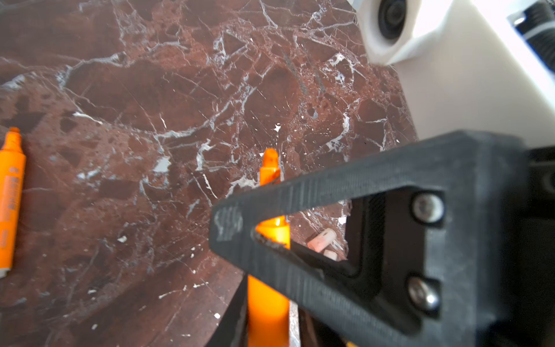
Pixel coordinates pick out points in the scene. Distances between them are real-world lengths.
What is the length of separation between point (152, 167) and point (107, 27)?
0.653ft

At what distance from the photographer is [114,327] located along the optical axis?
16.4 cm

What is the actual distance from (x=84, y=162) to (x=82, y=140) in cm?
2.4

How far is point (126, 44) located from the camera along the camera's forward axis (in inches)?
10.12

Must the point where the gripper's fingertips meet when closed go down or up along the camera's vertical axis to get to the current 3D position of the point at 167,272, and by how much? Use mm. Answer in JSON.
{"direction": "down", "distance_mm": 40}

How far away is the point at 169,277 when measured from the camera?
18.7 cm

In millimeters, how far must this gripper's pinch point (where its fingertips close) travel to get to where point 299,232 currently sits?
154

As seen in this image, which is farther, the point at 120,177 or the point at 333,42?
the point at 333,42

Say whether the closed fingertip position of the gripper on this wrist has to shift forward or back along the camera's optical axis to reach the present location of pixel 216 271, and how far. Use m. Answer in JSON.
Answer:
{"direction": "forward", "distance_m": 0.108}

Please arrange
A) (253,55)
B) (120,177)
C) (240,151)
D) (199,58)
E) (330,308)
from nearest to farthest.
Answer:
(330,308) < (120,177) < (240,151) < (199,58) < (253,55)

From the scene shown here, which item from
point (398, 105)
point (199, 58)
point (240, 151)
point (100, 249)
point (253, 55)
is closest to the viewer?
point (100, 249)

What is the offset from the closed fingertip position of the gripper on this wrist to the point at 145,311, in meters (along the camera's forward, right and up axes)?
(0.080, -0.117, -0.065)

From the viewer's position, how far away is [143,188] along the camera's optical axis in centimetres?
20.6

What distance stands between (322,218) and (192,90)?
23.8cm

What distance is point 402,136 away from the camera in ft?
1.24

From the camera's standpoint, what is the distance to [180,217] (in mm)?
208

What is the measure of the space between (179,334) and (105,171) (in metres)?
0.17

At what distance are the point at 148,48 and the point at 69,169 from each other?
0.17 m

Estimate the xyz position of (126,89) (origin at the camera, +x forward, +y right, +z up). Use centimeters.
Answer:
(23.7, -18.3, 9.5)

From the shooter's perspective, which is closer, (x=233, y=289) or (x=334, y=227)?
(x=233, y=289)

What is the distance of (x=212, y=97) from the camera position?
27.2cm

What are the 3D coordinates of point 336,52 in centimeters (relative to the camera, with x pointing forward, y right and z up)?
(40.5, 12.5, 23.4)

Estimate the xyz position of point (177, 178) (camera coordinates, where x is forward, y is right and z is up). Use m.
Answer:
(0.221, -0.112, -0.006)

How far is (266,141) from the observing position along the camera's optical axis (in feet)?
0.90

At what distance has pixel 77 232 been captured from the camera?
0.18 m

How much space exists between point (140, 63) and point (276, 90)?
188 mm

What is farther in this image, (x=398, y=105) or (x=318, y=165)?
(x=398, y=105)
